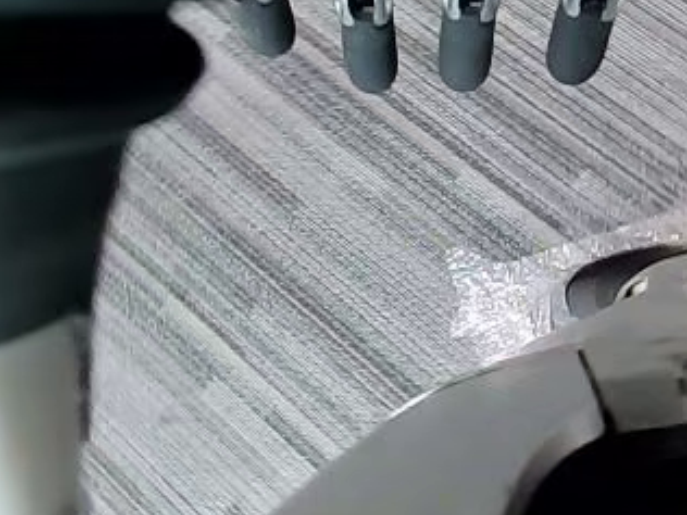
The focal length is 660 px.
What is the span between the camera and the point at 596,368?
161 mm

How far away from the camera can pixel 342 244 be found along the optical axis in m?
0.651

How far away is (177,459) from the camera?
725mm

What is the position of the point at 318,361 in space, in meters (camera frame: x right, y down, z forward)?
(-0.023, 0.103, 0.662)

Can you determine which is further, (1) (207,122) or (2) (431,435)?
(1) (207,122)

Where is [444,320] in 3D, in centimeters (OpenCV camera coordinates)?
(9.6, 5.9, 61.6)

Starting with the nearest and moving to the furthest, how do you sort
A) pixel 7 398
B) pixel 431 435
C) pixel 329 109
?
1. pixel 7 398
2. pixel 431 435
3. pixel 329 109

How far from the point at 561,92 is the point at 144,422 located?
0.546 metres

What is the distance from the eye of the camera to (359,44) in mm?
163

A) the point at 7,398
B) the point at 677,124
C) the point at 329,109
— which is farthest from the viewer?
the point at 329,109

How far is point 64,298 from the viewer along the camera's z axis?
7.2 centimetres

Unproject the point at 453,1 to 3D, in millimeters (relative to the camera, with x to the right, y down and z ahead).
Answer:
(26, -60, 150)

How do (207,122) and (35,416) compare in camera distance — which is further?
(207,122)

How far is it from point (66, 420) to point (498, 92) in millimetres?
565

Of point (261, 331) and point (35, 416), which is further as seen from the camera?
point (261, 331)

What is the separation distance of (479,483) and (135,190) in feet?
2.270

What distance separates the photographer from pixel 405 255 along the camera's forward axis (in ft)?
2.059

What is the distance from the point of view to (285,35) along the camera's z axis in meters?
0.166

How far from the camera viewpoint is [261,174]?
2.229 feet

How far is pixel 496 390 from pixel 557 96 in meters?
0.505

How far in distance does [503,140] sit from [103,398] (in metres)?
0.508

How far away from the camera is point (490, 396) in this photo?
0.392 feet

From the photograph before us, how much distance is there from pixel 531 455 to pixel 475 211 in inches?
20.36
